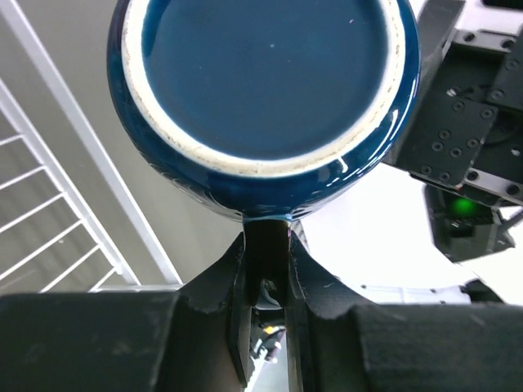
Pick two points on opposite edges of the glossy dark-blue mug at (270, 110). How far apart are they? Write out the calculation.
Actual size ≈ 7.8 cm
Opposite edges: (117, 110), (410, 110)
Size in the image = 410 − 117 = 293 px
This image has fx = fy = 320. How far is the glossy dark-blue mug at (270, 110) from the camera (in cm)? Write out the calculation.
Depth = focal length × actual size / size in the image = 320 × 7.8 / 293 = 8.5 cm
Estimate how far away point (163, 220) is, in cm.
41.7
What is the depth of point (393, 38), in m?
0.080
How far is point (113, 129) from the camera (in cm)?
36.8
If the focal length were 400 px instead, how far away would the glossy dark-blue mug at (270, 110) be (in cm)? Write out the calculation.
Depth = focal length × actual size / size in the image = 400 × 7.8 / 293 = 10.6 cm
